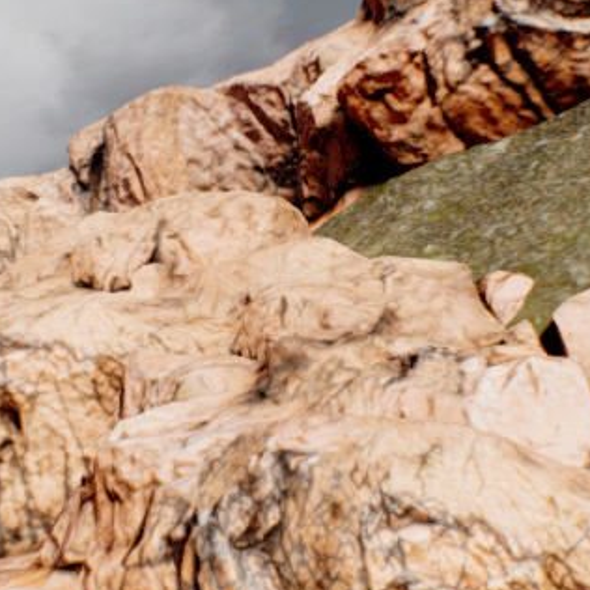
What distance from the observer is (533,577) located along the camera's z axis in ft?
51.6

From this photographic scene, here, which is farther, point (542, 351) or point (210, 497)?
point (542, 351)

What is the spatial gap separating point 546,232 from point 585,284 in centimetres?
623

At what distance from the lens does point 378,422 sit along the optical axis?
62.7ft

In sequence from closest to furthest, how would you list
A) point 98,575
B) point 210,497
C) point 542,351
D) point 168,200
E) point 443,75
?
point 210,497, point 98,575, point 542,351, point 443,75, point 168,200

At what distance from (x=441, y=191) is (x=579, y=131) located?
1057 cm

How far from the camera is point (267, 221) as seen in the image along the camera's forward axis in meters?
50.7

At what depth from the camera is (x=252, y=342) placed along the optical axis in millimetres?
33553

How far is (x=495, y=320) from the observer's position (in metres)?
29.3

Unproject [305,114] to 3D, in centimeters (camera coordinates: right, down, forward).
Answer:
(101, -2037, 6518)

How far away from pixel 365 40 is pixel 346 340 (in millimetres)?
52890

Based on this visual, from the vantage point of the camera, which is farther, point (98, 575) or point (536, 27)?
point (536, 27)

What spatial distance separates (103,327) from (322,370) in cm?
1574

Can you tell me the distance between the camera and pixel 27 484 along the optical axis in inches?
1301

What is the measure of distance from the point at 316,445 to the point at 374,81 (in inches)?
1708

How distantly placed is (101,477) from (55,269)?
126 feet

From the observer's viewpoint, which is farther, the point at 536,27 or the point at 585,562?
the point at 536,27

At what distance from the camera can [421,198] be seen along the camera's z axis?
48459mm

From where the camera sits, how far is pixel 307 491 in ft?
56.7

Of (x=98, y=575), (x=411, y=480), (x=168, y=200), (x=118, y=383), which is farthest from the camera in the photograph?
(x=168, y=200)

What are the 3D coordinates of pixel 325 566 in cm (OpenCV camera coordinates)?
(69, 676, 1616)

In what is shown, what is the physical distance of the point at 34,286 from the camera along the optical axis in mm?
53394

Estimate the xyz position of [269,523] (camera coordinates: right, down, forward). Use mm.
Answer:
(-793, 6289, 17613)
